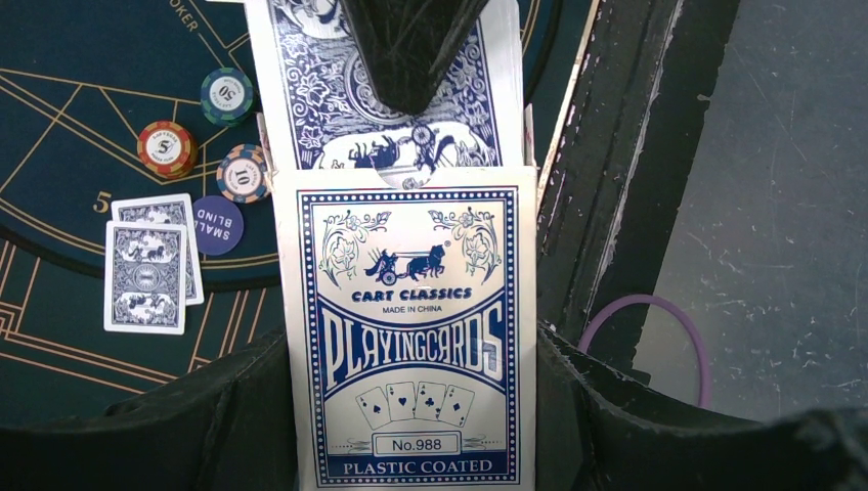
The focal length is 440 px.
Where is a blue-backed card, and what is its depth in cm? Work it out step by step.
Location: (145, 246)
Edge pixels: (143, 333), (147, 223)
Apparent size = sqrt((147 - 143)^2 + (333 - 223)^2) = 110 px
Actual size: about 8.8 cm
Depth = focal length * actual size / apparent size = 440 * 8.8 / 110 = 35.2 cm
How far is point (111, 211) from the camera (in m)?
0.346
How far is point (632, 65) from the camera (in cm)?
36.6
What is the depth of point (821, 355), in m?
0.372
